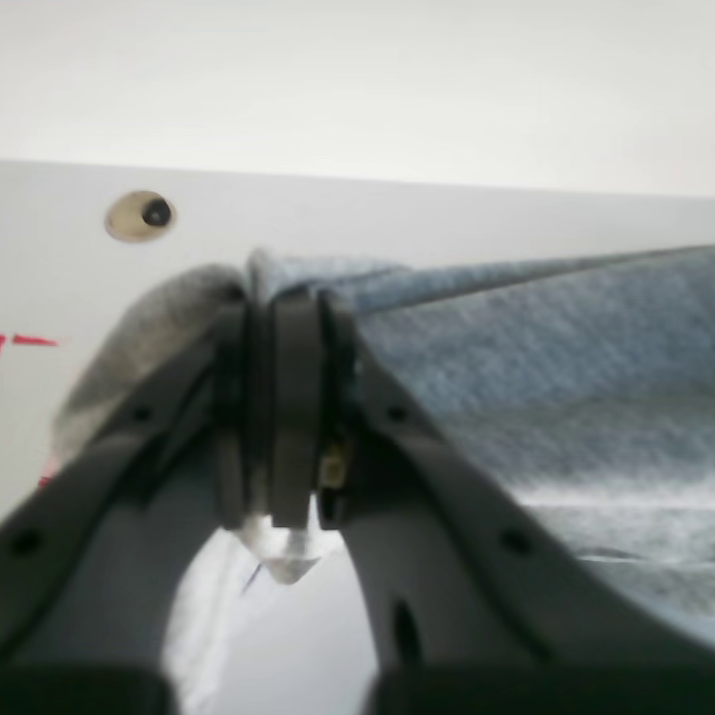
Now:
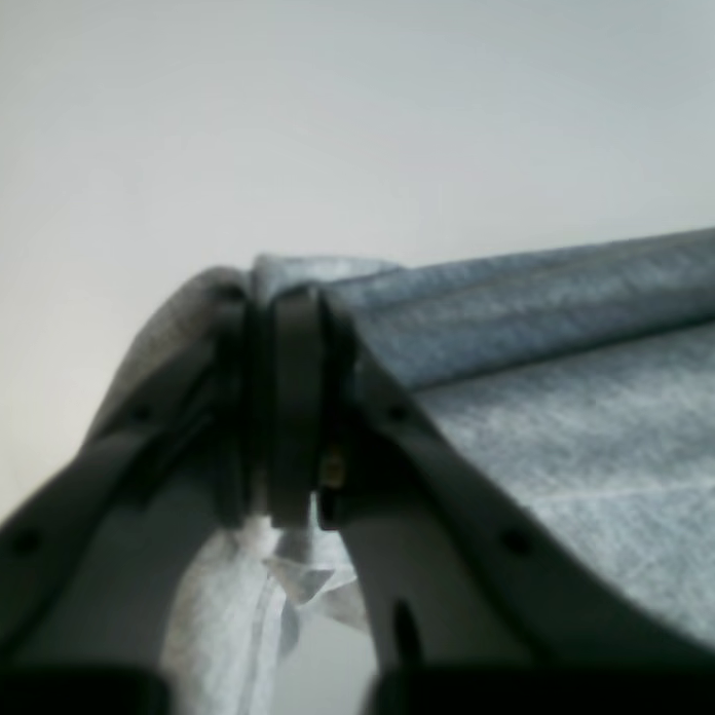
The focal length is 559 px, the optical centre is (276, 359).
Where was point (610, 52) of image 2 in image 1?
out of view
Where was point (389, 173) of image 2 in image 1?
out of view
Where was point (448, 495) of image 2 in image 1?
on the gripper
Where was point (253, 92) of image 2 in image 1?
out of view
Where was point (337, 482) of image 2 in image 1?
on the gripper
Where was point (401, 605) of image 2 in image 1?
on the gripper
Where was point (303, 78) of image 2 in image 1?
out of view
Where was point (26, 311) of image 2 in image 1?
out of view
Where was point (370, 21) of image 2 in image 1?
out of view
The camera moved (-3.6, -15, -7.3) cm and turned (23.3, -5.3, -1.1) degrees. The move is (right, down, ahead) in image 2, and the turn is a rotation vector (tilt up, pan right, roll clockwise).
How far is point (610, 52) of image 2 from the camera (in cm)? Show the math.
Match in image 1: out of view, so can't triangulate
Depth by eye ~ 40.2 cm
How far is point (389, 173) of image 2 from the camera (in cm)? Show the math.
Match in image 1: out of view, so can't triangulate
Depth by eye ~ 47.8 cm
